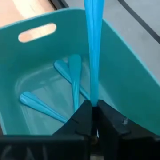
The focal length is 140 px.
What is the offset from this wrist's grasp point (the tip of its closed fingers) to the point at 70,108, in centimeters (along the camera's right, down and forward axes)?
(-2.2, 1.9, 7.9)

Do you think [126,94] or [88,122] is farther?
[126,94]

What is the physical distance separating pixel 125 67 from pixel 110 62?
0.023m

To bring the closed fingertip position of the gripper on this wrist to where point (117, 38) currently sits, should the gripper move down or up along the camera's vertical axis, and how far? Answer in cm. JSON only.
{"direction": "up", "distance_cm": 6.2}

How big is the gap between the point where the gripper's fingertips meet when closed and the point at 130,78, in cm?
7.1

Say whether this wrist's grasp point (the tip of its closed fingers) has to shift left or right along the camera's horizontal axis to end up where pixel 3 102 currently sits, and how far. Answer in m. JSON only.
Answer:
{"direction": "left", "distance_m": 0.091}

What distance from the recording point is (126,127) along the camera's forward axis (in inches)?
2.53

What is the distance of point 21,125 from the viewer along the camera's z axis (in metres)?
0.168

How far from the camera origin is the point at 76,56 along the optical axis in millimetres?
215

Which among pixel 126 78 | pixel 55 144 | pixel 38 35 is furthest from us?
pixel 38 35

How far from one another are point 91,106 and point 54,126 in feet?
0.326

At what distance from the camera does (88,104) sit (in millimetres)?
95

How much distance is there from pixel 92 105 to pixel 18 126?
107mm

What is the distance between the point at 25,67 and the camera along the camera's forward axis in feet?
0.626

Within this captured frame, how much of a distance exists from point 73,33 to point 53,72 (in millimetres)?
62

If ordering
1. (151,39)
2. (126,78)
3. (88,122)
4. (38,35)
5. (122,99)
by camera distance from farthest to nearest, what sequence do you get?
(151,39), (38,35), (122,99), (126,78), (88,122)

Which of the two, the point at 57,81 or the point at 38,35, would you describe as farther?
the point at 38,35

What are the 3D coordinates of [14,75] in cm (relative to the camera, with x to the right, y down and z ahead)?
(-8.4, -0.5, 18.5)

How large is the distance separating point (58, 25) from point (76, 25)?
0.89 inches

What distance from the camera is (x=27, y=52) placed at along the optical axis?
0.178m

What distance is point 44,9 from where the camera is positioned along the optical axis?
0.285 meters

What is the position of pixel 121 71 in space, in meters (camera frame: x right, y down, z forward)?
(0.048, -0.010, 0.167)

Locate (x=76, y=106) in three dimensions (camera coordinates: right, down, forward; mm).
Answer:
(-5, 34, 186)

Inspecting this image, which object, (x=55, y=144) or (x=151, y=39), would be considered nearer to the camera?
(x=55, y=144)

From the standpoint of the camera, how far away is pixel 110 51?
0.556ft

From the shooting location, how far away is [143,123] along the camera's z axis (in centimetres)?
16.7

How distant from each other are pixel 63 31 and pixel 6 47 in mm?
70
